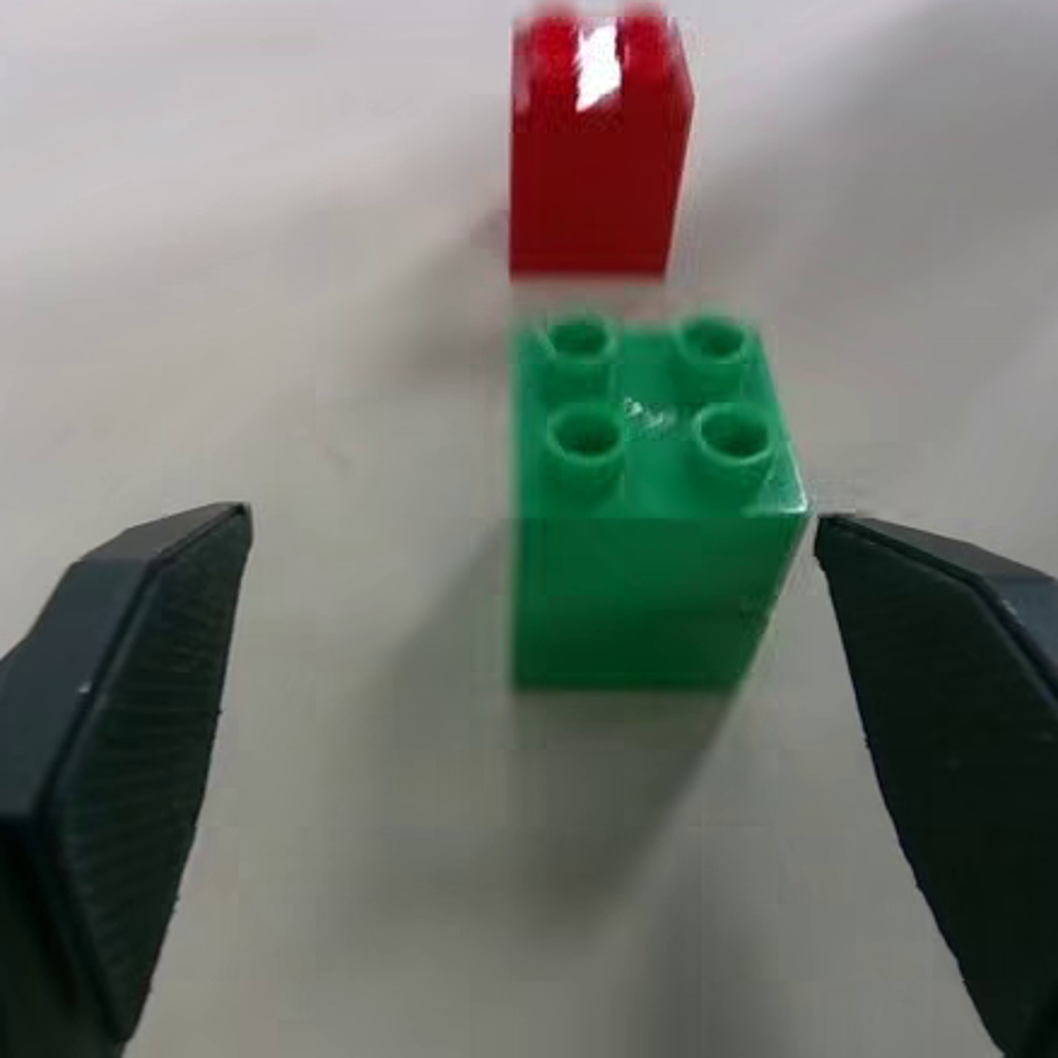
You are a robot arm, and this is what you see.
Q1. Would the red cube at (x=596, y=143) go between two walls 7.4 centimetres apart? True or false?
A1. true

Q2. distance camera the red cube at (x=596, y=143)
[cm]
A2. 18.5

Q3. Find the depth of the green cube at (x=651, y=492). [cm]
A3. 11.2

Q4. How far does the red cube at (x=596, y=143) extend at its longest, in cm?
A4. 5.3

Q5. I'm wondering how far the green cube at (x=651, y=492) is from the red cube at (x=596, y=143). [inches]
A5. 3.9

